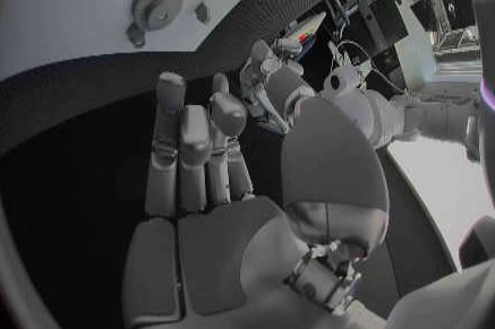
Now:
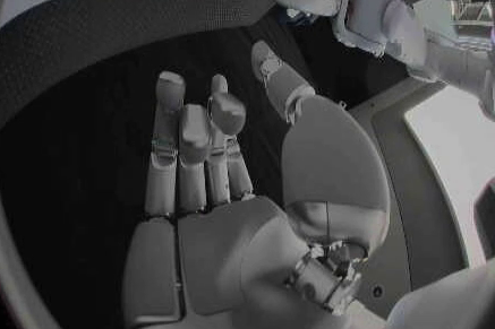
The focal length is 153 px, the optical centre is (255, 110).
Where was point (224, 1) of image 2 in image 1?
[200, 58]
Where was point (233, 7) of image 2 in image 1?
[211, 61]
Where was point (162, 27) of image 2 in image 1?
[134, 86]
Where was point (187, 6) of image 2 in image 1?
[159, 66]
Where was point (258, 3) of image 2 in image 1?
[238, 55]
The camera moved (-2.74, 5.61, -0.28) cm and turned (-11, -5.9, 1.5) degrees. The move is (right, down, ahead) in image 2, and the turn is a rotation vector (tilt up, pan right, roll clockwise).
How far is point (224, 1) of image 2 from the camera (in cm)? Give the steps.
In image 1: (200, 58)
Lens distortion: too large to triangulate
Estimated depth ≈ 36.4 cm
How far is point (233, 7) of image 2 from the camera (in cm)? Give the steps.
In image 1: (211, 61)
Lens distortion: too large to triangulate
Estimated depth ≈ 43.1 cm
